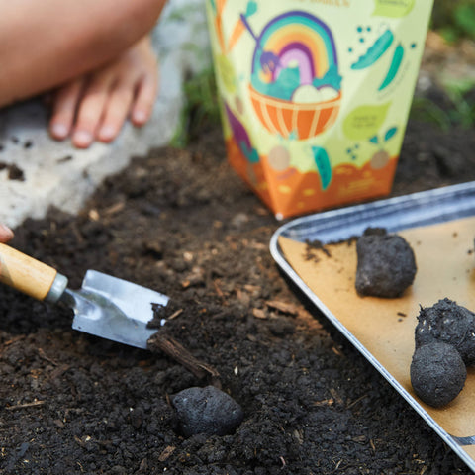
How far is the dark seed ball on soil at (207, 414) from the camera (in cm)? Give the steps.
Endpoints: (173, 412), (243, 412)
True span ≈ 4.6 cm
Span in the image = 243 − 173 = 70 px
Focal length ≈ 1070 px
Depth = focal length × true span ÷ span in the image = 1070 × 4.6 ÷ 70 = 70.3 cm
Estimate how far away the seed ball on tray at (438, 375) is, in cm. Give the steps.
Endpoints: (438, 342), (438, 408)
True span ≈ 4.3 cm
Span in the image = 408 − 342 = 66 px
Depth = focal length × true span ÷ span in the image = 1070 × 4.3 ÷ 66 = 69.7 cm
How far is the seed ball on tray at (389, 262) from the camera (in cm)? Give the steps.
Endpoints: (384, 228), (384, 298)
True span ≈ 5.1 cm
Span in the image = 298 − 228 = 70 px
Depth = focal length × true span ÷ span in the image = 1070 × 5.1 ÷ 70 = 78.0 cm
